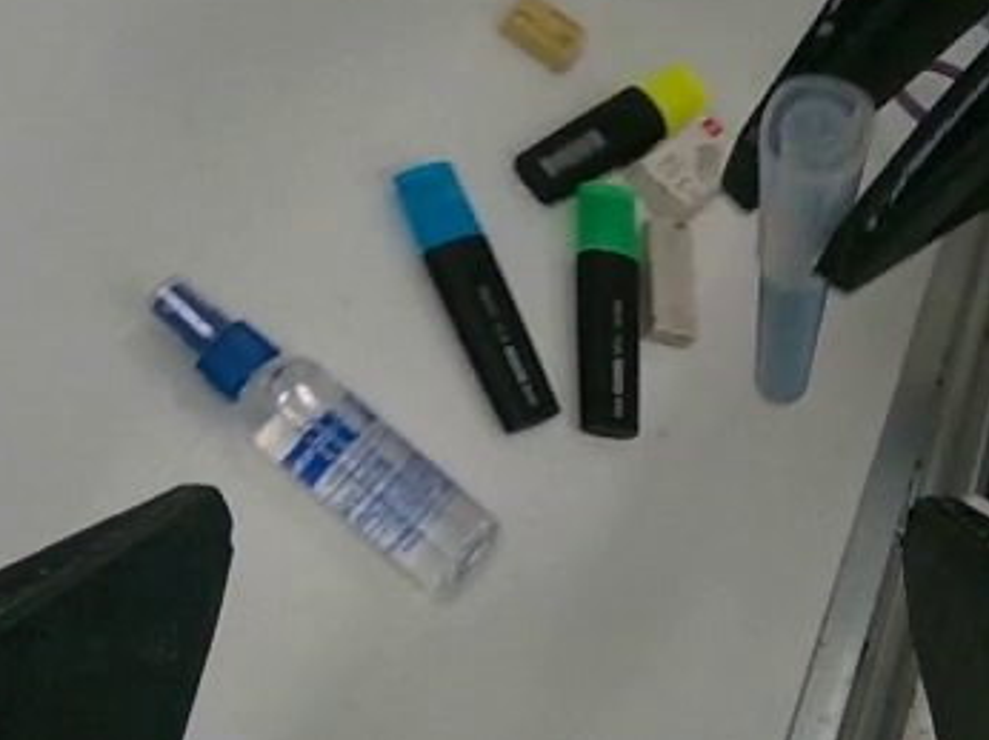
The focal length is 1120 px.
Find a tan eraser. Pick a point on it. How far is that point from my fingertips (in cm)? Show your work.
Where the fingertips would meet: at (559, 513), depth ~ 14.9 cm
Tan eraser: at (538, 30), depth ~ 47.1 cm
Ahead = object depth - fingertip depth = 47.1 - 14.9 = 32.2 cm
Right of the fingertips ~ -2.1 cm
Down from the fingertips ~ -16.7 cm
Straight-line distance = sqrt(ahead**2 + right**2 + down**2) = sqrt(32.2**2 + (-2.1)**2 + (-16.7)**2) = 36.3 cm
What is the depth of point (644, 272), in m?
0.455
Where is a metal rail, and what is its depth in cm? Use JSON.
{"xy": [870, 598], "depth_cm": 45.5}
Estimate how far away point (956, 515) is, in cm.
13.1
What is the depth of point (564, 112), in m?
0.476
